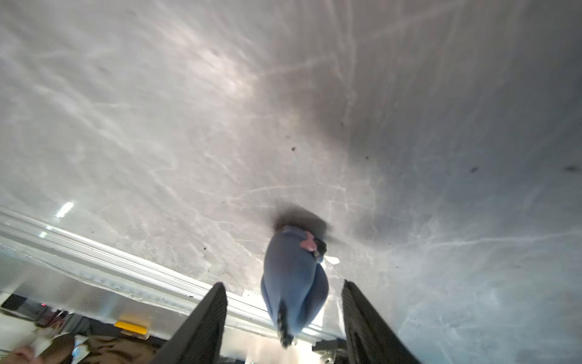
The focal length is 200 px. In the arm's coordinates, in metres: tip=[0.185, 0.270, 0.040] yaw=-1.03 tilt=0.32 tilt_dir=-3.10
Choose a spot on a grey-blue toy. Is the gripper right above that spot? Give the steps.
Grey-blue toy: pixel (291, 278)
Where the gripper would land: (286, 294)
Gap right in the image ≈ 0.002 m
Gap up in the image ≈ 0.013 m
Image right, in the arm's axes = (cos(yaw), sin(yaw)) = (cos(-1.03), sin(-1.03)) = (0.515, -0.857)
Image up, in the arm's axes = (-sin(yaw), cos(yaw)) = (0.857, 0.515)
Move = gap right * image right + gap up * image up = 0.002 * (0.515, -0.857) + 0.013 * (0.857, 0.515) = (0.012, 0.005) m
Goal = tip + move = (0.185, 0.270) + (0.012, 0.005) = (0.197, 0.275) m
Length of the move = sqrt(0.012^2 + 0.005^2) = 0.013 m
Lined up (within 0.02 m)? 0.013 < 0.02, so yes
